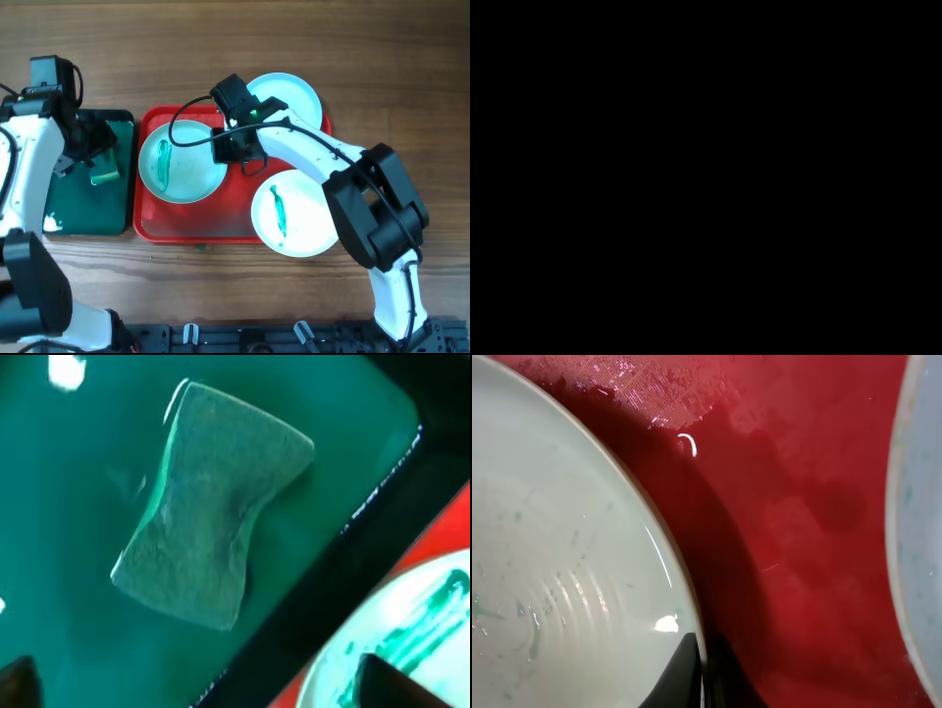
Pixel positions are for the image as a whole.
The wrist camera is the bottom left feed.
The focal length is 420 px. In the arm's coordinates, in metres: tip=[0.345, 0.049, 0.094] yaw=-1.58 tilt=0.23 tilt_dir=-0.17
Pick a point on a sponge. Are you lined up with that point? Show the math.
Sponge: pixel (212, 503)
Going straight down, the gripper lands at: (190, 572)
Gap right in the image ≈ 0.009 m
Gap up in the image ≈ 0.028 m
Image right, in the arm's axes = (cos(yaw), sin(yaw)) = (cos(-1.58), sin(-1.58)) = (-0.009, -1.000)
Image up, in the arm's axes = (-sin(yaw), cos(yaw)) = (1.000, -0.009)
Move = gap right · image right + gap up · image up = 0.009 · (-0.009, -1.000) + 0.028 · (1.000, -0.009) = (0.028, -0.009) m
Goal = tip + move = (0.345, 0.049) + (0.028, -0.009) = (0.373, 0.040) m
Length of the move = √(0.028² + (-0.009)²) = 0.029 m
Lined up (within 0.02 m)? 0.029 ≥ 0.02, so no
